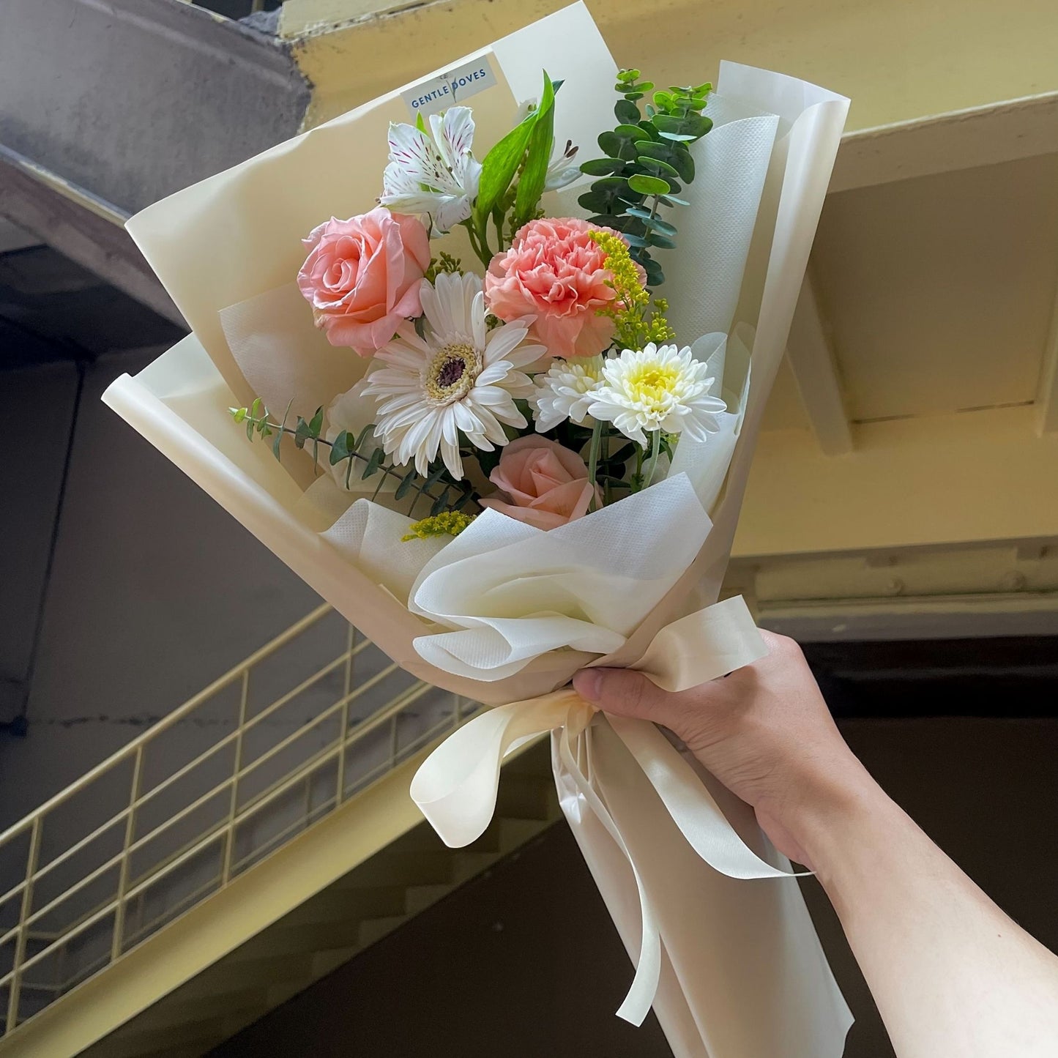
The physical width of the yellow solidago sprig at (630, 299) comes out to 3.0 cm.
The physical width of the cream satin ribbon at (570, 720) comes out to 19.8 cm.
The physical width of the eucalyptus sprig at (356, 452) comes out to 3.3 cm.
Physically, the cream wrapping paper at (474, 641) is about 54.3 cm in length.
The direct distance between the cream satin ribbon at (570, 720) and the cream wrapping paper at (474, 641) works out to 11.2 cm.
The distance from the camera to the eucalyptus sprig at (356, 452) is 59.6 cm.
distance from the eucalyptus sprig at (356, 452) to the yellow solidago sprig at (630, 299) is roughly 15.9 cm
